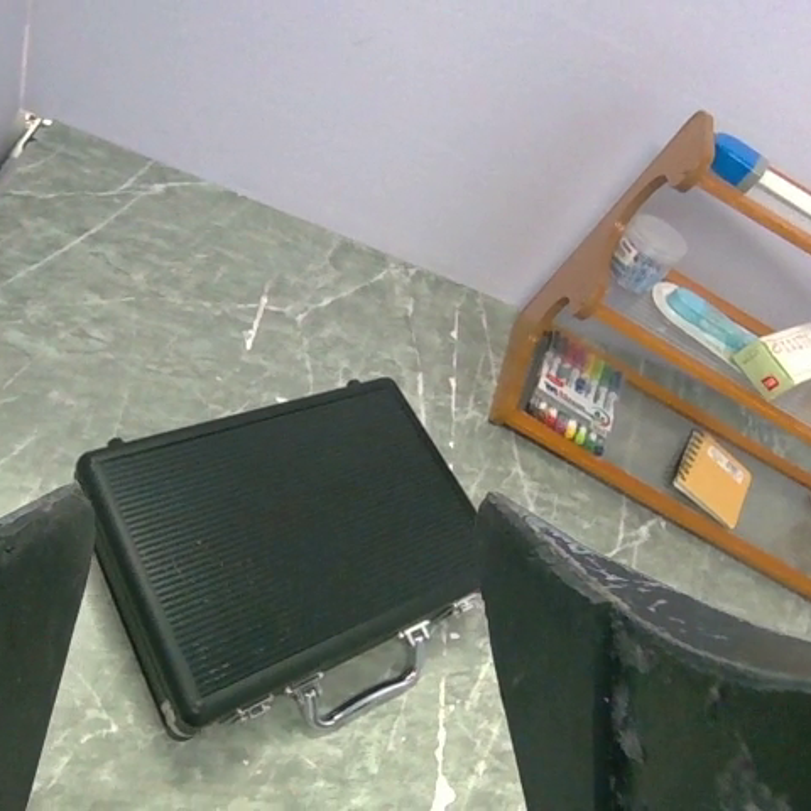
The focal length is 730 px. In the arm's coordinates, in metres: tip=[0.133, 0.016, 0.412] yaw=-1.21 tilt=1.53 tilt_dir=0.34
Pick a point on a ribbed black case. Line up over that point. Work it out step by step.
Ribbed black case: pixel (286, 511)
Spot straight below the gripper: (68, 799)
Offset right in the image ≈ 0.116 m
Offset up in the image ≈ 0.197 m
Image right, in the arm's axes = (cos(yaw), sin(yaw)) = (cos(-1.21), sin(-1.21)) = (0.353, -0.936)
Image up, in the arm's axes = (-sin(yaw), cos(yaw)) = (0.936, 0.353)
Move = offset right * image right + offset up * image up = 0.116 * (0.353, -0.936) + 0.197 * (0.936, 0.353) = (0.225, -0.039) m
Target = tip + move = (0.133, 0.016) + (0.225, -0.039) = (0.358, -0.023) m
Distance to move = sqrt(0.225^2 + (-0.039)^2) = 0.228 m
Lined up before moving (within 0.02 m)? 0.228 >= 0.02, so no
